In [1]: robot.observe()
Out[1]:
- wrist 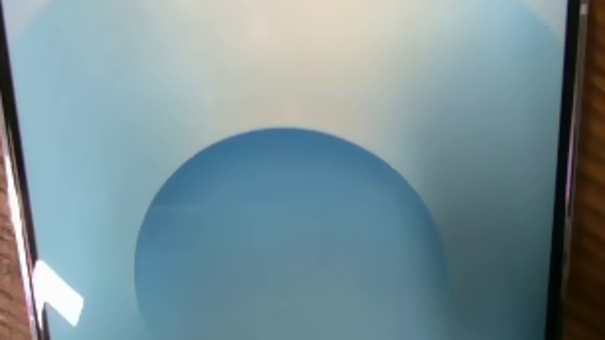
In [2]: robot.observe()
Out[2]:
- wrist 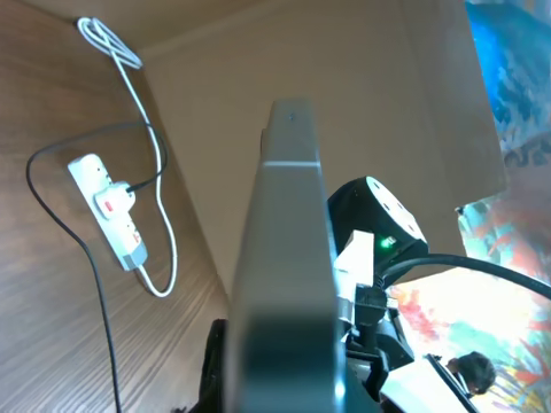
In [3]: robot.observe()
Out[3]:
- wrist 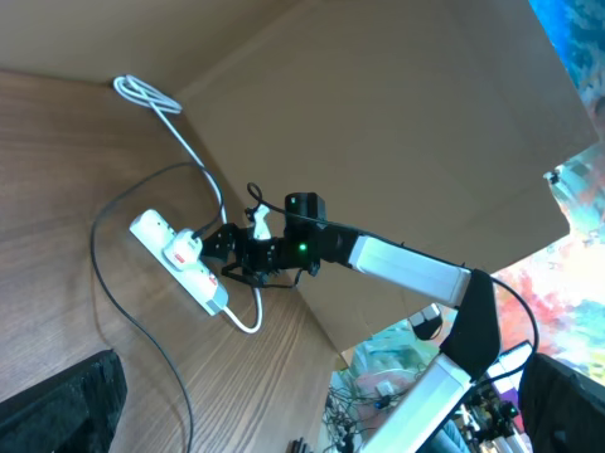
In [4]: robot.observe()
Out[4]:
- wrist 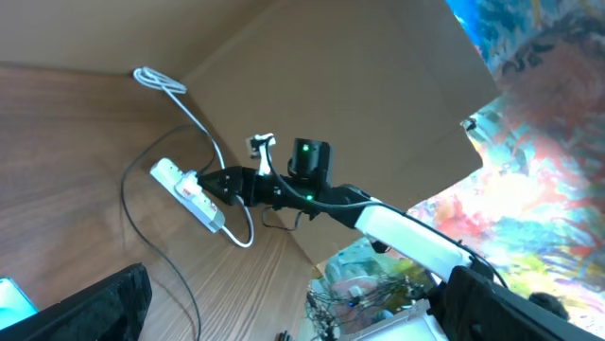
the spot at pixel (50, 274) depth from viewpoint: 15 in.
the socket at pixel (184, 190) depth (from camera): 26 in.
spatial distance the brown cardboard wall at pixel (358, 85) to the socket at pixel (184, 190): 23 in.
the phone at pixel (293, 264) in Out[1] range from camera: 3 in.
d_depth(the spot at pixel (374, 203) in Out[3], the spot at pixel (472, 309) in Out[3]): 18 in.
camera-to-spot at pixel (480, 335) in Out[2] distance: 97 in.
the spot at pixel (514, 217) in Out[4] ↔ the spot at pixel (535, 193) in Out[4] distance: 9 in.
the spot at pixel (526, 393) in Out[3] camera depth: 4 in.
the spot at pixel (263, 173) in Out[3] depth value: 40 in.
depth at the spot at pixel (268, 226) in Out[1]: 3 in.
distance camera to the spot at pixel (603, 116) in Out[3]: 82 in.
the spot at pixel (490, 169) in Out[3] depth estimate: 35 in.
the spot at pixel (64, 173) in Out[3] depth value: 23 in.
